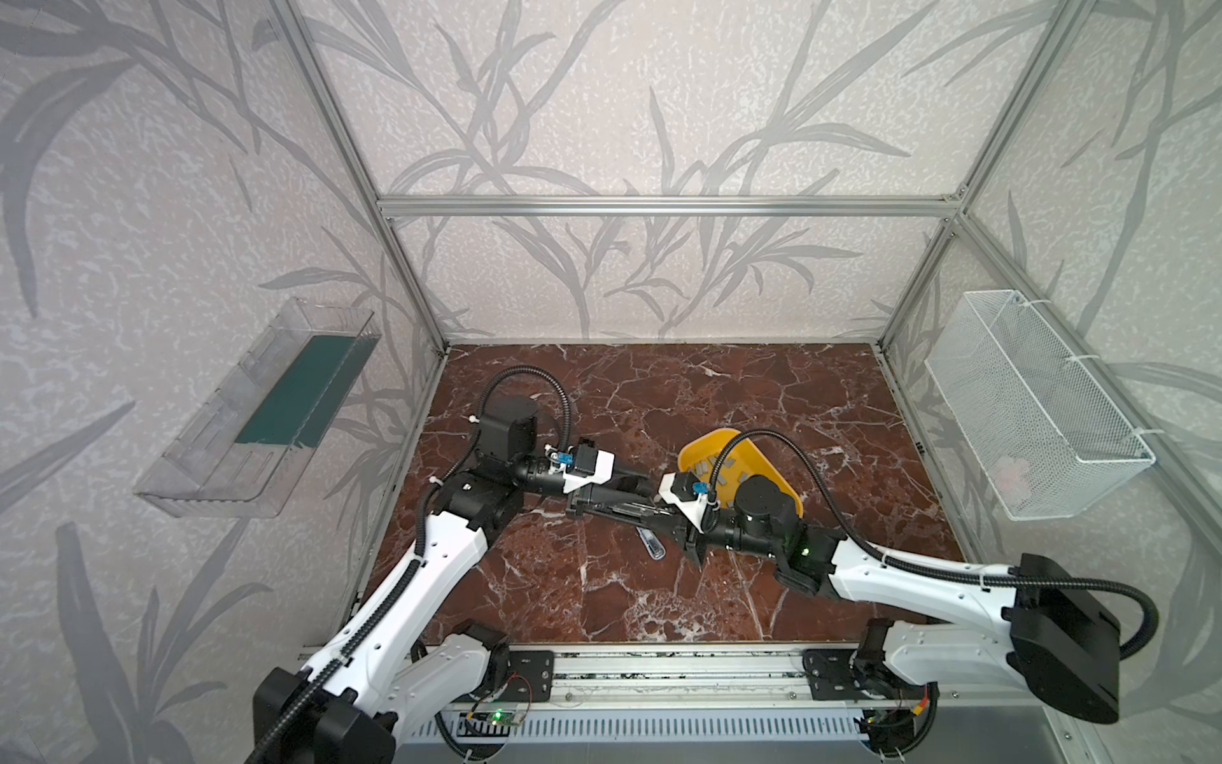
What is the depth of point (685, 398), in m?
1.127
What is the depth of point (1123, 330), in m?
0.673
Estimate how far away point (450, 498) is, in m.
0.535
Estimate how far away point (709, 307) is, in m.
1.203
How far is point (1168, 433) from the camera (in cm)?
61.0
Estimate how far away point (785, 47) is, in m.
0.776
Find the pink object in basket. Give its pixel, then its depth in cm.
(1013, 475), 74.5 cm
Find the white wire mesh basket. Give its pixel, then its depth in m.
(1069, 456), 0.609 m
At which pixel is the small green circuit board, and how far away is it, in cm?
(499, 715), 72.3 cm
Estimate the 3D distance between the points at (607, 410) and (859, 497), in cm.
57.3
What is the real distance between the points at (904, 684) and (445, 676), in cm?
59.7
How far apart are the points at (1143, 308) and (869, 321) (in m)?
0.603
